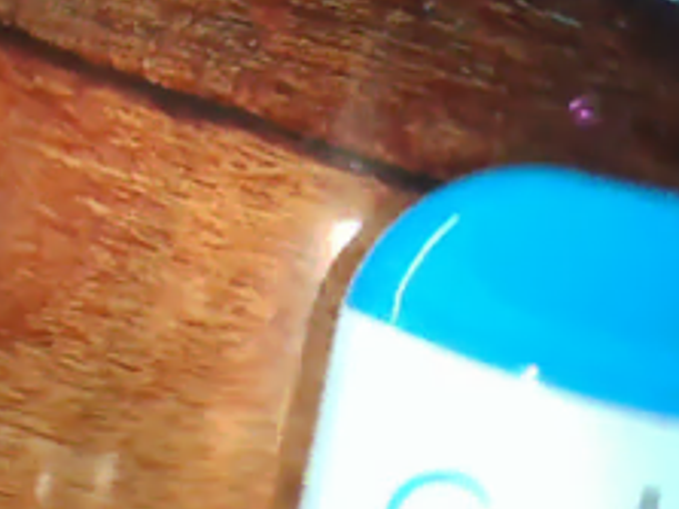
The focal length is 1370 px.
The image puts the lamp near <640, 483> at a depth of 331 mm.
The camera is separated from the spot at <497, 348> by 327 mm.
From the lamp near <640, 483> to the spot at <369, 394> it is 66 mm.
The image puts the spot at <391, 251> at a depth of 331 mm.
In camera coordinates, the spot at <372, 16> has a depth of 342 mm.
